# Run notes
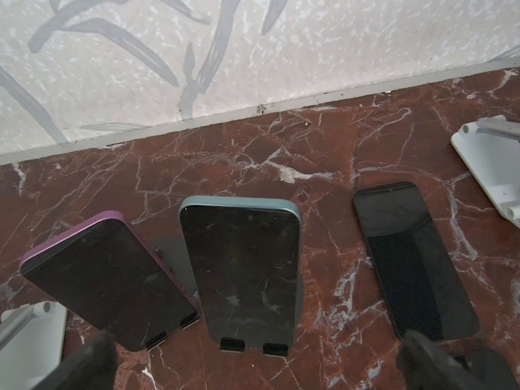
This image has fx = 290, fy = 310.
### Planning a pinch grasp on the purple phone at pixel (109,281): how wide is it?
0.075 m.

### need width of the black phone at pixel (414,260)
0.073 m.

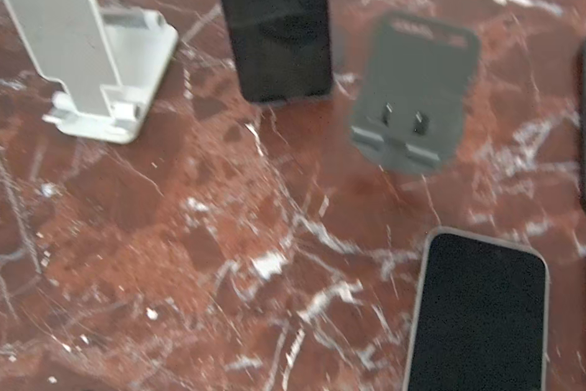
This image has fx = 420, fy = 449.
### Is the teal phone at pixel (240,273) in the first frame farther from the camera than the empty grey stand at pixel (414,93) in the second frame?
No.

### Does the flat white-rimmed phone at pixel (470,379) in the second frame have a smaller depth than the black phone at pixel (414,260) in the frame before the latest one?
Yes.

